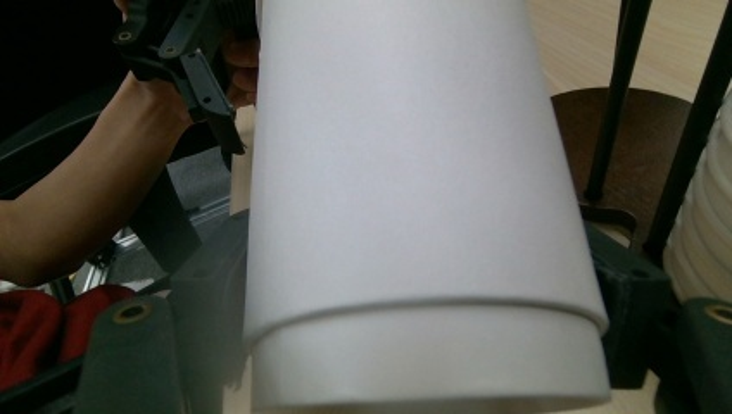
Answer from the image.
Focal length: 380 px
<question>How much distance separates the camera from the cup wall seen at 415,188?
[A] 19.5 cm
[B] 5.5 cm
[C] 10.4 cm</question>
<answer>[B] 5.5 cm</answer>
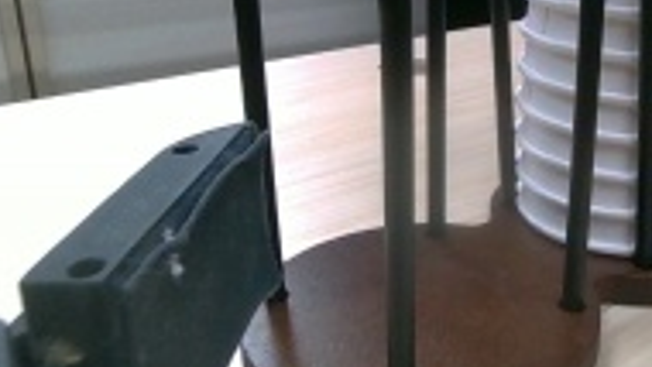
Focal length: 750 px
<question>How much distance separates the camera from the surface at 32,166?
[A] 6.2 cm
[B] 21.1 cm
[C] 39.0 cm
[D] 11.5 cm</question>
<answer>[C] 39.0 cm</answer>
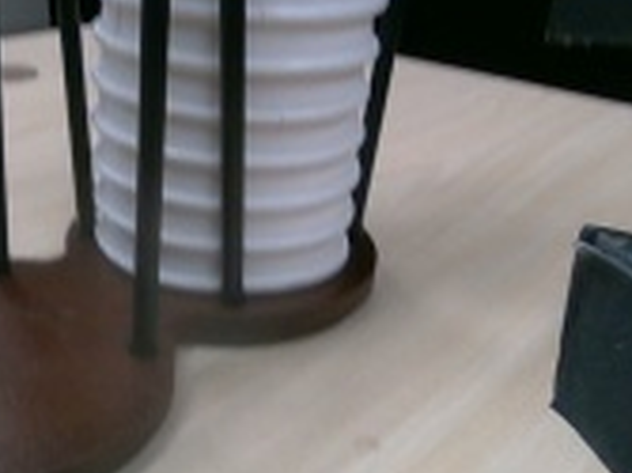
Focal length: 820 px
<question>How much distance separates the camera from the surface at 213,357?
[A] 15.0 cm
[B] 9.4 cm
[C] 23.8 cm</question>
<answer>[C] 23.8 cm</answer>
